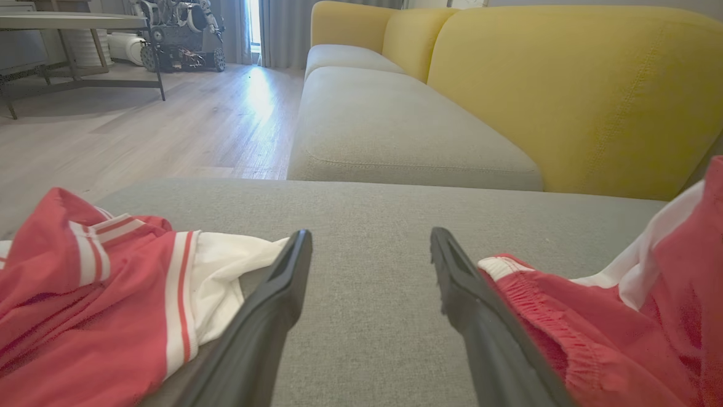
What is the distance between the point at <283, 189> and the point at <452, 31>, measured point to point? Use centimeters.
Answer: ~124.5 centimeters
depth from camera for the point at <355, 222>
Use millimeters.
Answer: ~327 millimeters
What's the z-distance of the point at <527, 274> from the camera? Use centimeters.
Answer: ~19.0 centimeters
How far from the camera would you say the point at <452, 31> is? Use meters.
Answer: ~1.283 meters
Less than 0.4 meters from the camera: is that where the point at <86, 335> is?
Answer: yes
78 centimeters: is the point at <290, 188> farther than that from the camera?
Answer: no
